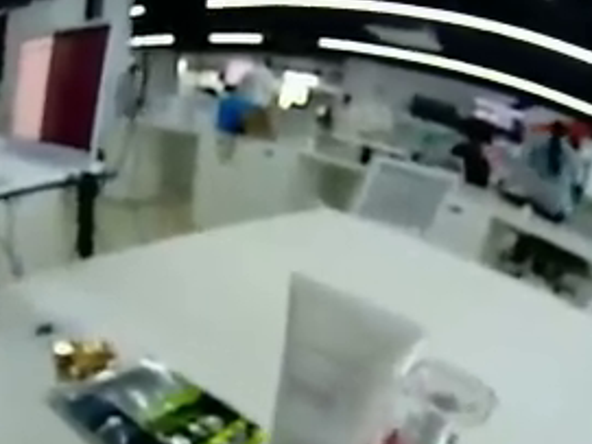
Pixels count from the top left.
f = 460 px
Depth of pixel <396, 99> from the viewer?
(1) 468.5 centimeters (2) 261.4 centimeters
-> (1)
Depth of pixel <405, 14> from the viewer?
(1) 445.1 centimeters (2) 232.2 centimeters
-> (1)
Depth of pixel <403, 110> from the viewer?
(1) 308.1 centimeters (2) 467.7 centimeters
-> (2)
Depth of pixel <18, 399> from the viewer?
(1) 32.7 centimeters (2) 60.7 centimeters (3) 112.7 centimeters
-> (1)
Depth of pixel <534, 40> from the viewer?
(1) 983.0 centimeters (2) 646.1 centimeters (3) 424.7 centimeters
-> (3)
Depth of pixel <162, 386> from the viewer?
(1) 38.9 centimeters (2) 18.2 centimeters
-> (1)
